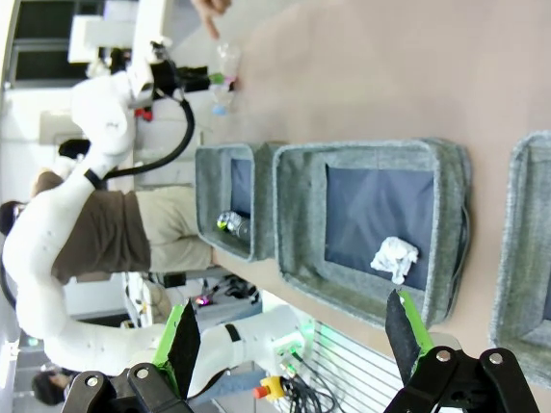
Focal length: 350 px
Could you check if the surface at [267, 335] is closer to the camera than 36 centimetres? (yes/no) no
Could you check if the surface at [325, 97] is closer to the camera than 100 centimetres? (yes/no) yes
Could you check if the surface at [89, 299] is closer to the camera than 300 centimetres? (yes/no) no
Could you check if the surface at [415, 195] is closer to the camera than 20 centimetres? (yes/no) no
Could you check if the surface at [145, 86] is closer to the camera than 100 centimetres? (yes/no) yes
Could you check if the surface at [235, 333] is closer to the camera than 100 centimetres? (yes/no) yes
